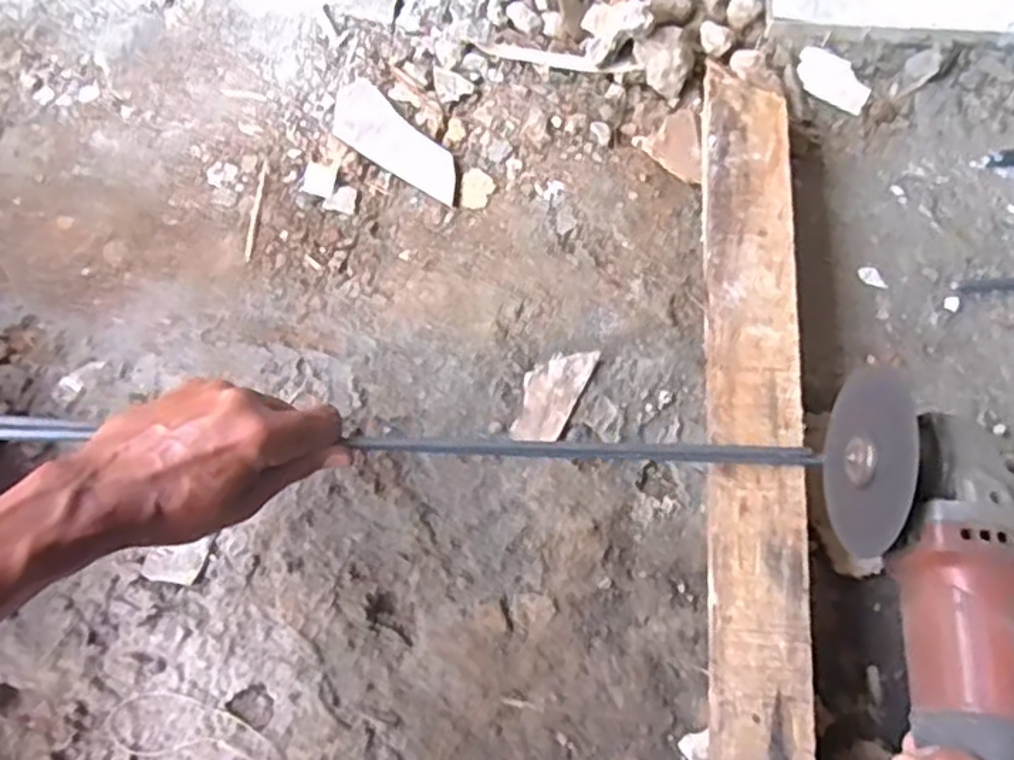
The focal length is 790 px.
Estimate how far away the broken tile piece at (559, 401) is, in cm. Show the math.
Opposite edges: (509, 435), (600, 352)
True size ≈ 8.6 cm
Size in the image = √((600 − 509)² + (435 − 352)²) = 123 px
Distance from the camera = focal length × true size ÷ size in the image = 790 × 8.6 ÷ 123 = 55.2 cm
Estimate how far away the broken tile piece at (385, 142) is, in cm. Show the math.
Opposite edges: (336, 97), (456, 188)
True size ≈ 11.8 cm
Size in the image = √((456 − 336)² + (188 − 97)²) = 151 px
Distance from the camera = focal length × true size ÷ size in the image = 790 × 11.8 ÷ 151 = 61.7 cm
